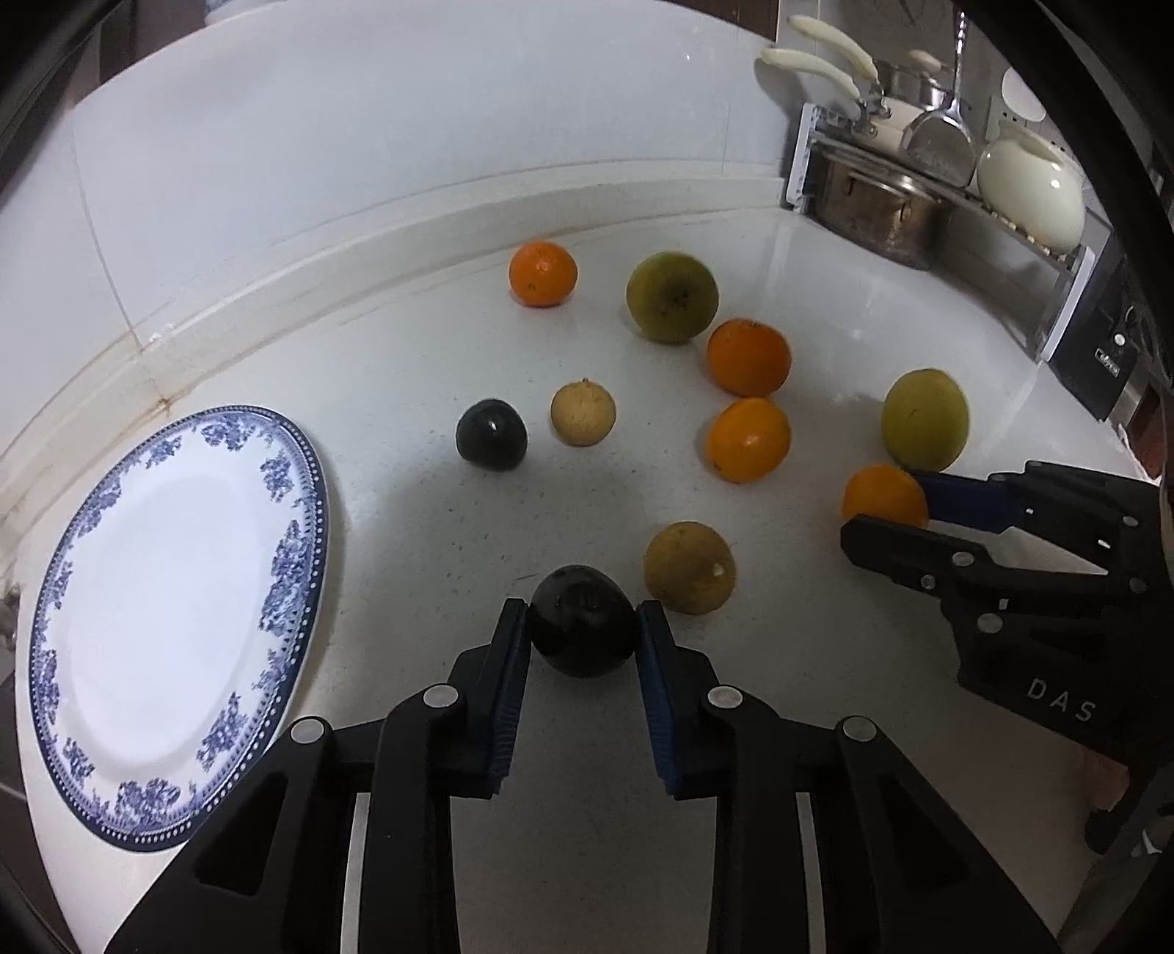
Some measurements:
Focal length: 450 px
[request] I need the width of the dark round fruit at (580, 621).
[reply] 0.029 metres.
